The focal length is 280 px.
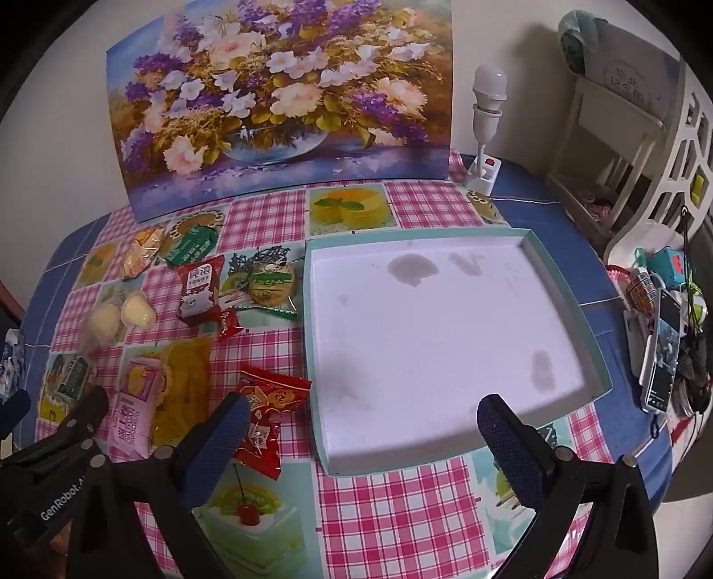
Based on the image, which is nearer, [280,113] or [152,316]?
[152,316]

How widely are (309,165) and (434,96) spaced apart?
0.756 ft

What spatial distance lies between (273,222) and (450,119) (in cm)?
32.3

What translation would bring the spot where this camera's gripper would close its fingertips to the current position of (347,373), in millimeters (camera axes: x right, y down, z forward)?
(-13, 16, 107)

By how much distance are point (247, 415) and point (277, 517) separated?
0.469ft

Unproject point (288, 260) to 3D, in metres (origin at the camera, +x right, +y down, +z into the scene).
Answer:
(-0.087, -0.063, 0.313)

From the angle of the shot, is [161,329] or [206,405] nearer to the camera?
[206,405]

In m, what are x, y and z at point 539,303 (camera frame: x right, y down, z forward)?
(0.213, -0.013, 0.276)

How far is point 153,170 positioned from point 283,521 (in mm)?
539

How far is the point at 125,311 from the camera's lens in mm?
233

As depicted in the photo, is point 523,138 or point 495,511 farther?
point 523,138

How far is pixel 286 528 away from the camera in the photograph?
16.0 centimetres

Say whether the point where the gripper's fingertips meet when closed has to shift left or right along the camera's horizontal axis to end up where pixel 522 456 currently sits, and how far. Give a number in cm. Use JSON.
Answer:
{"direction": "right", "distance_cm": 4.8}

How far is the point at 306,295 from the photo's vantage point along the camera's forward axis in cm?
24.9

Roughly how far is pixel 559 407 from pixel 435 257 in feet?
0.719

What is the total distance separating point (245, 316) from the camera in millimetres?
271

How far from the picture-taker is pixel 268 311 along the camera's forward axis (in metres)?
0.274

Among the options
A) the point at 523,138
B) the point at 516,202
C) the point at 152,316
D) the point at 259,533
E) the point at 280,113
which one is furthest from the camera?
the point at 523,138

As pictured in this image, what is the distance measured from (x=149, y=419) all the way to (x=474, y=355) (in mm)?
317

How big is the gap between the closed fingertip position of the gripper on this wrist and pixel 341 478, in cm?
11.2

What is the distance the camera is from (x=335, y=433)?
0.209 meters

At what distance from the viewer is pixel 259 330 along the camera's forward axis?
0.262 metres

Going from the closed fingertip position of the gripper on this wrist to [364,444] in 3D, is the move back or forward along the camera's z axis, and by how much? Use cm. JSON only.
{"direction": "forward", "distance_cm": 7.5}

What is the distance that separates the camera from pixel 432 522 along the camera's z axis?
0.534 ft

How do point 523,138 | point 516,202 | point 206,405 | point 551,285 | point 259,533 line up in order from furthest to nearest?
point 523,138 → point 516,202 → point 551,285 → point 206,405 → point 259,533

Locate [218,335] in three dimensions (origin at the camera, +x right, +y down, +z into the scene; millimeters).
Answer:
(-150, 22, 259)

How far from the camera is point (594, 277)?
305 mm
